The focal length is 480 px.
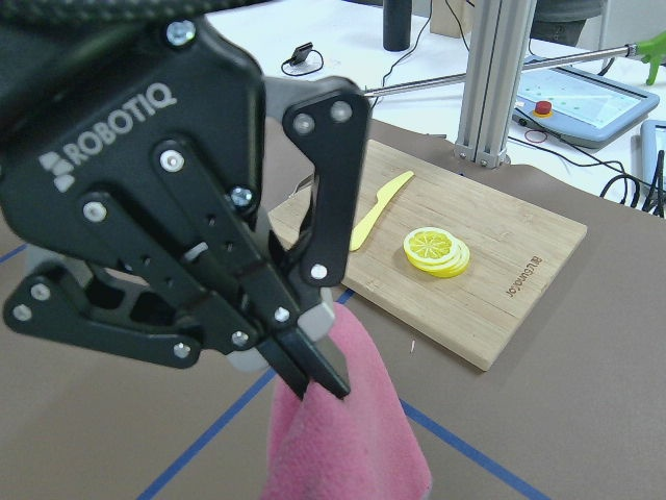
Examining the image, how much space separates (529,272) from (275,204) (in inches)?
13.23

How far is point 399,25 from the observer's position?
125.1cm

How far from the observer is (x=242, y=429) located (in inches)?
17.16

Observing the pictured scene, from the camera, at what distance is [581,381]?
1.462ft

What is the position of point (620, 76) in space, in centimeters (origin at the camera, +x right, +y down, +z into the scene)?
(62.9, -37.7, 105.3)

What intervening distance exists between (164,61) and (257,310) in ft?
0.265

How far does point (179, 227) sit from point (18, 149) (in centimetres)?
4.6

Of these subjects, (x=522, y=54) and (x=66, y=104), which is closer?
(x=66, y=104)

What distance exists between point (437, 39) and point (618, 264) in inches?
38.39

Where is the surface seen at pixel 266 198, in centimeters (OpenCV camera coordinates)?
(-9.4, -7.0, 67.4)

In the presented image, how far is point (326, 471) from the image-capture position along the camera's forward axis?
6.37 inches

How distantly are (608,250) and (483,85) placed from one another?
9.95 inches

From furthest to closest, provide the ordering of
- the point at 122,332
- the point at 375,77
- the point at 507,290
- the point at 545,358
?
the point at 375,77 > the point at 507,290 > the point at 545,358 > the point at 122,332

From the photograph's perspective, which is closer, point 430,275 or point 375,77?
point 430,275

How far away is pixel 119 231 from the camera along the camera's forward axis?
0.137 metres

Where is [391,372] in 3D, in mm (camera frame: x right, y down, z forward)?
(56, 120, 466)

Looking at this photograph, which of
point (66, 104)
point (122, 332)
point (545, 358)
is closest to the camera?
point (66, 104)

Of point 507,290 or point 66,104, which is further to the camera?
point 507,290

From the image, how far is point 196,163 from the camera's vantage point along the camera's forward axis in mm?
130

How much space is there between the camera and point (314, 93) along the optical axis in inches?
5.20

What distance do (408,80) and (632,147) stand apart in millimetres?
512

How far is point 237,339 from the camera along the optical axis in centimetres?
16.5

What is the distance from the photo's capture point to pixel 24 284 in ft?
0.479
